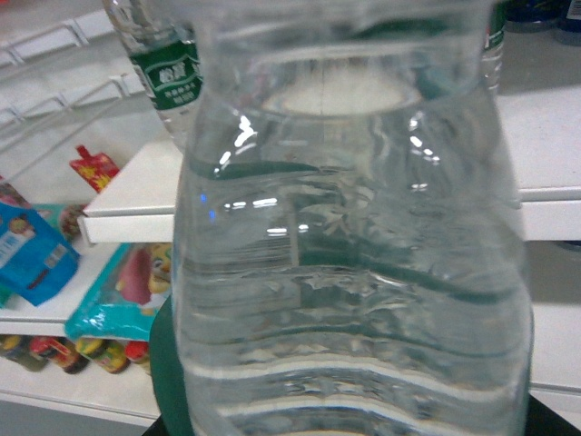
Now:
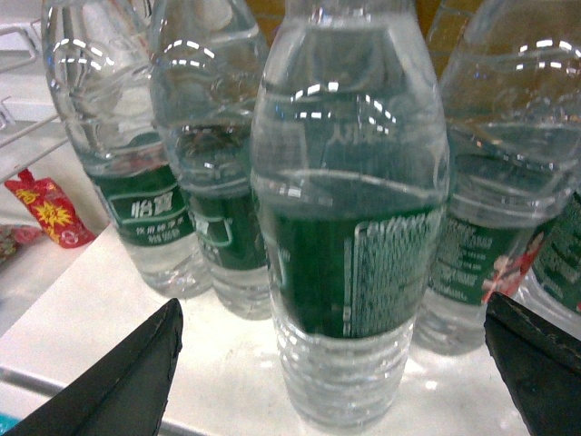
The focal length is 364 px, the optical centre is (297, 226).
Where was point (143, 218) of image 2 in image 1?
[168, 83]
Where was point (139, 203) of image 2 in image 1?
[163, 71]
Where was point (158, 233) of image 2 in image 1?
[179, 95]
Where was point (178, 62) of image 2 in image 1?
out of view
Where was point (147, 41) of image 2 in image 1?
out of view
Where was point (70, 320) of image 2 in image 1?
[134, 184]
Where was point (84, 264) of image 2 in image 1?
[138, 160]
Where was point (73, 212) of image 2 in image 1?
hidden
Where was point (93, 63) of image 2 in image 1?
out of view
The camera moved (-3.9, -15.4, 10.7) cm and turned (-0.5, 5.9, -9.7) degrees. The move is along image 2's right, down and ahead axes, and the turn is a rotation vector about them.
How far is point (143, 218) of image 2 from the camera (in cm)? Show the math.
Same point in image 1: (168, 83)
Lens distortion: small
Corrected for the turn = (168, 83) rotated by (0.5, -5.9, 9.7) degrees = (152, 50)
Parallax in y = 50 − 218 = -168 px
Pixels from centre = 50 − 226 = -176 px
Depth = (focal length × move down − pixels from centre × move ahead) ÷ parallax = (364 × (-15.4) − (-176) × 10.7) ÷ (-168) = (-5605.6 − (-1883.2)) ÷ (-168) = -3722.4 ÷ (-168) = 22.2 cm
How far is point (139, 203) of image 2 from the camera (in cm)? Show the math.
Same point in image 1: (163, 71)
Lens distortion: small
Corrected for the turn = (163, 71) rotated by (0.5, -5.9, 9.7) degrees = (148, 36)
Parallax in y = 36 − 203 = -167 px
Pixels from centre = 36 − 226 = -190 px
Depth = (focal length × move down − pixels from centre × move ahead) ÷ parallax = (364 × (-15.4) − (-190) × 10.7) ÷ (-167) = (-5605.6 − (-2033)) ÷ (-167) = -3572.6 ÷ (-167) = 21.4 cm
